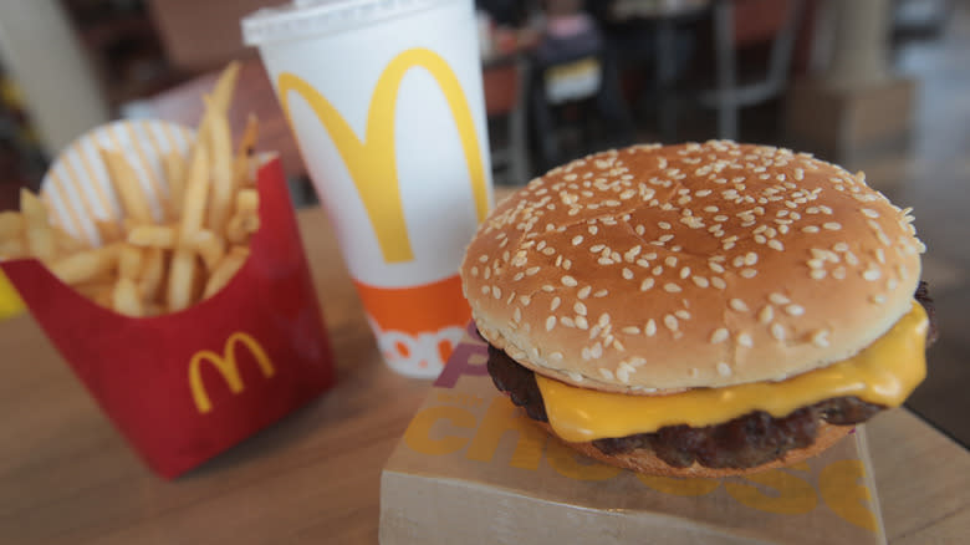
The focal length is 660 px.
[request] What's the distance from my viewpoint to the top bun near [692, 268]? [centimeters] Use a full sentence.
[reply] The camera is separated from the top bun near [692, 268] by 15 centimeters.
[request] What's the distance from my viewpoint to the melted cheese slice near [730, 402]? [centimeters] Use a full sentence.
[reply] The camera is separated from the melted cheese slice near [730, 402] by 14 centimeters.
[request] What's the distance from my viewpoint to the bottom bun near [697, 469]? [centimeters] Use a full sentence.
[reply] The camera is separated from the bottom bun near [697, 469] by 16 centimeters.
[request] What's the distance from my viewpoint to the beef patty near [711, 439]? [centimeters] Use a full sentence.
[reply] The camera is separated from the beef patty near [711, 439] by 14 centimeters.
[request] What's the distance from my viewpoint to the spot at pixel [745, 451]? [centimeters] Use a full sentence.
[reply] The camera is separated from the spot at pixel [745, 451] by 14 centimeters.
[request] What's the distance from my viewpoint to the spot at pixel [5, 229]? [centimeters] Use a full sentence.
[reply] The camera is separated from the spot at pixel [5, 229] by 18 centimeters.
